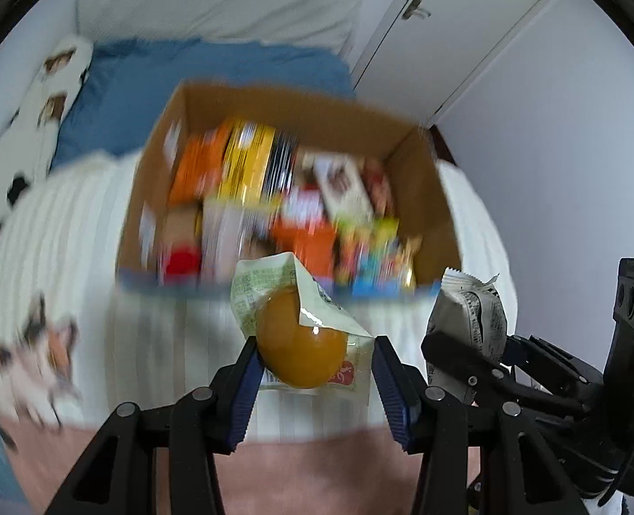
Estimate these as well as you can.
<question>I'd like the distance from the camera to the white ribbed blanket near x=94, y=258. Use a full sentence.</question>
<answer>The distance between the lens and the white ribbed blanket near x=94, y=258 is 0.240 m.</answer>
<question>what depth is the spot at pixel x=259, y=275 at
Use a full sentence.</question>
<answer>The z-distance from the camera to the spot at pixel x=259, y=275 is 0.123 m.</answer>
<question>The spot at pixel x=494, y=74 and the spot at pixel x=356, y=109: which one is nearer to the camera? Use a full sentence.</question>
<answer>Looking at the spot at pixel x=494, y=74 and the spot at pixel x=356, y=109, what sits nearer the lens is the spot at pixel x=356, y=109.</answer>
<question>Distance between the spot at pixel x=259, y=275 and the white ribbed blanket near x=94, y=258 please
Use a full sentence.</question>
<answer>The real-world distance between the spot at pixel x=259, y=275 and the white ribbed blanket near x=94, y=258 is approximately 0.267 m.</answer>
